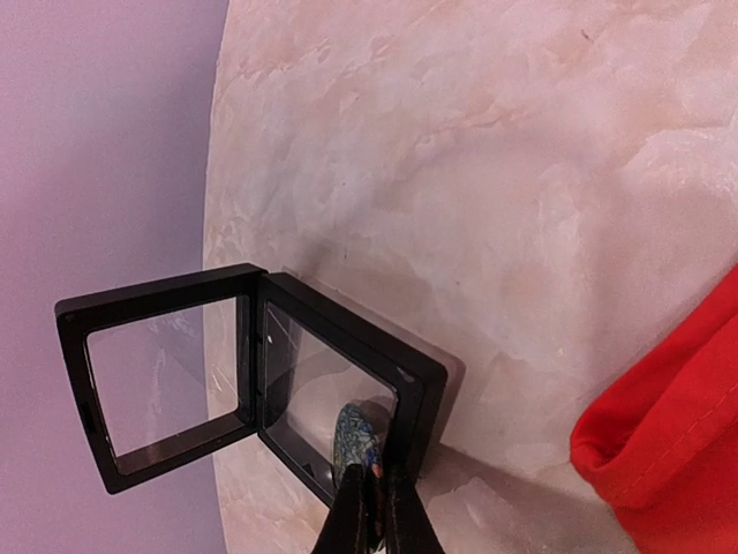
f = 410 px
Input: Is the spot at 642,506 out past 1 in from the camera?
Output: Yes.
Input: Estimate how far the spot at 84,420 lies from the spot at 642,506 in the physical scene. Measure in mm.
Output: 142 mm.
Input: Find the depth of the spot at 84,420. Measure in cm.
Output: 9.3 cm.
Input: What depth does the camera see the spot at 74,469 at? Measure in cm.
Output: 17.8 cm.
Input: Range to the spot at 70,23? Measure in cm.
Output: 15.8 cm.
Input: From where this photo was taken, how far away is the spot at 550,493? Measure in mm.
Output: 82 mm.
